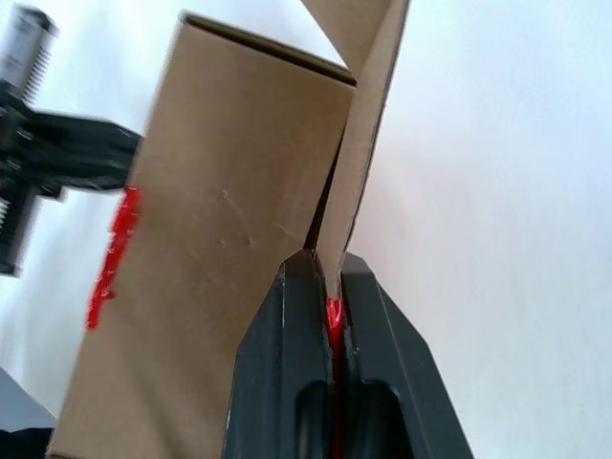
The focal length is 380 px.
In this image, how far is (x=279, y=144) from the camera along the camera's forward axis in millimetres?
109

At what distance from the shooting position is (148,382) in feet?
0.358

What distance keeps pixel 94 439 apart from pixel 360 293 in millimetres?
97

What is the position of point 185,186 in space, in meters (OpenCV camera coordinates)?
(-0.034, -0.012, 0.111)

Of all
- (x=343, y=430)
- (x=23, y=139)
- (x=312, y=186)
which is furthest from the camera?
(x=23, y=139)

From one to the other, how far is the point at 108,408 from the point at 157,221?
57 millimetres

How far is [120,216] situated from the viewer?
11.2cm

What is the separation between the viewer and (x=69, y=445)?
11.1 cm

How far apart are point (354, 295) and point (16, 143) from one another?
0.172m

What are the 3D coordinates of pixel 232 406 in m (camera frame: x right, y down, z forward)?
(-0.010, 0.027, 0.056)

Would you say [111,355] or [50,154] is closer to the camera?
[111,355]

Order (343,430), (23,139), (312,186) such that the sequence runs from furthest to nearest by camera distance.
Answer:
(23,139)
(312,186)
(343,430)

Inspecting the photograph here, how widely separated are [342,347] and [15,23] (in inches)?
8.16

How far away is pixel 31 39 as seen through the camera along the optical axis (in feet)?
0.560

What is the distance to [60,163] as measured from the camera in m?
0.169

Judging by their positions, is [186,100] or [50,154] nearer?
[186,100]

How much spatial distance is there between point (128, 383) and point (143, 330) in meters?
0.016

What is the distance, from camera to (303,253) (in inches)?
3.67

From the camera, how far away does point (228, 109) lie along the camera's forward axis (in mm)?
111

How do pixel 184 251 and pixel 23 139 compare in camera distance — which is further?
pixel 23 139

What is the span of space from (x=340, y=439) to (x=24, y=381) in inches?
13.88

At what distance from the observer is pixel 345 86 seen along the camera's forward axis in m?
0.108

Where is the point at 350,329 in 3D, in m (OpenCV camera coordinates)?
(0.009, 0.017, 0.063)
